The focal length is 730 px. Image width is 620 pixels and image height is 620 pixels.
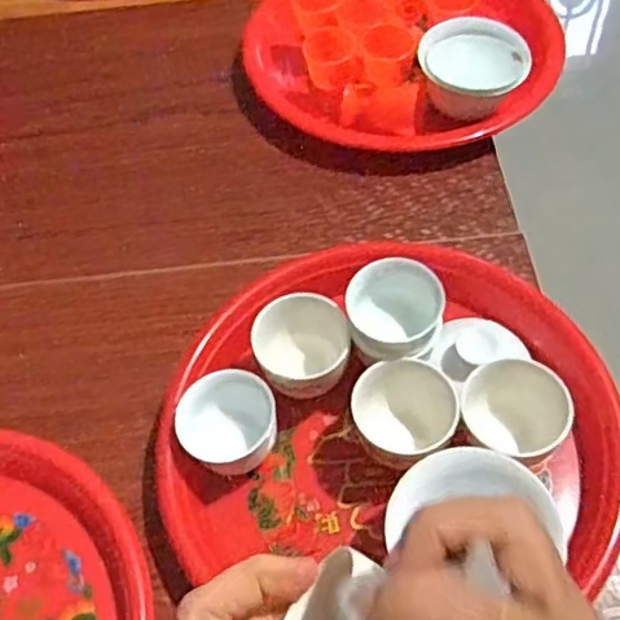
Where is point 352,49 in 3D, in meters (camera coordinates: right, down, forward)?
(0.032, -0.197, 0.547)

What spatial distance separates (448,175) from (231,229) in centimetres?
16.5

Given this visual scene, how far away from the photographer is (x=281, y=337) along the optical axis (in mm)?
443

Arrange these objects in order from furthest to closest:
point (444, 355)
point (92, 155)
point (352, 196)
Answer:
point (92, 155), point (352, 196), point (444, 355)

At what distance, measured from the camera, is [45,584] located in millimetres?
402

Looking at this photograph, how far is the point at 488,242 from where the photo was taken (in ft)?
1.645

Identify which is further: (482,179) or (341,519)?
(482,179)

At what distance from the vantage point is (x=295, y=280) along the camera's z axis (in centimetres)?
47.3

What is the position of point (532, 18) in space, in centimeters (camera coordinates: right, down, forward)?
(17.9, -23.5, 57.6)

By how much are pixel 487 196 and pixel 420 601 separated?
1.188 feet

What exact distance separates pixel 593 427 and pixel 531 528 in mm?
195

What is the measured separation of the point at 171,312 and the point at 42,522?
14.9 cm

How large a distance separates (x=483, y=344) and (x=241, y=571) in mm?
209

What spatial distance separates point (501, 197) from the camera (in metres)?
0.520

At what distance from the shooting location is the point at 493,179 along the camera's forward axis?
1.743ft

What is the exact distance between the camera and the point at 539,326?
1.450 ft

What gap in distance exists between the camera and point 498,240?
50.2cm

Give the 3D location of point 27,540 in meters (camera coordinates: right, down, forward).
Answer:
(-0.157, 0.128, 0.416)

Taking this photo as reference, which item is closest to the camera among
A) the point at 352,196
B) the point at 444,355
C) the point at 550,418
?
the point at 550,418

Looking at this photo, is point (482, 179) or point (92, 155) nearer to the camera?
point (482, 179)

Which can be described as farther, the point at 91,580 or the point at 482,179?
the point at 482,179

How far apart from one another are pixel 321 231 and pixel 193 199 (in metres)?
0.109

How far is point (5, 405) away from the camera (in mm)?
472
